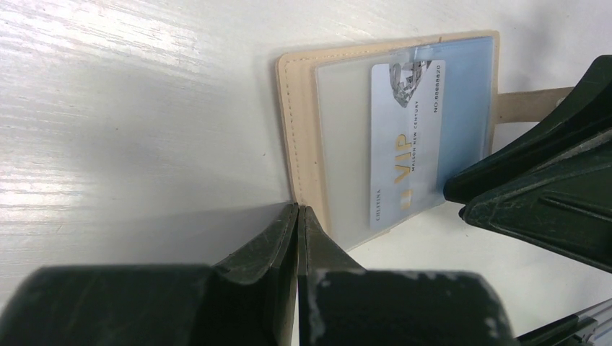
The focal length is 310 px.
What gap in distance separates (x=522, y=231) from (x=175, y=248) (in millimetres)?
171

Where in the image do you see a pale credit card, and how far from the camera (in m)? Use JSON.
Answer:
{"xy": [404, 144], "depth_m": 0.173}

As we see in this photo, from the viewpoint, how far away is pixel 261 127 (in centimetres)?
13.7

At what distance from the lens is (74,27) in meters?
0.098

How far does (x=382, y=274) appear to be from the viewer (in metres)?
0.034

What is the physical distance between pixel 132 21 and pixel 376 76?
0.104 m

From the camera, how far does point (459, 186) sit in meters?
0.188

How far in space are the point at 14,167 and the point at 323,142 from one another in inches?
4.46

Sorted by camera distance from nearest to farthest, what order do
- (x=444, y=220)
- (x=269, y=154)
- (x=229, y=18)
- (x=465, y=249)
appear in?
1. (x=229, y=18)
2. (x=269, y=154)
3. (x=444, y=220)
4. (x=465, y=249)

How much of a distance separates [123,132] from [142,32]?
3.5cm

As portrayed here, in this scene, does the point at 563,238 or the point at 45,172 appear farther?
the point at 563,238

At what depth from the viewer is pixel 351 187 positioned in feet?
0.538

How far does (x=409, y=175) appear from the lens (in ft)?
0.593

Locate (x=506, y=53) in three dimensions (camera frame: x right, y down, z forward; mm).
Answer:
(135, -85, 213)

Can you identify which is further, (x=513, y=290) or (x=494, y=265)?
(x=513, y=290)

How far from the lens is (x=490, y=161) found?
0.596 ft

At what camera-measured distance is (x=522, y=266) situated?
0.997 feet

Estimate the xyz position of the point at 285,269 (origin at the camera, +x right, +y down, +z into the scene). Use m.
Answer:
(-0.007, 0.026, 0.088)
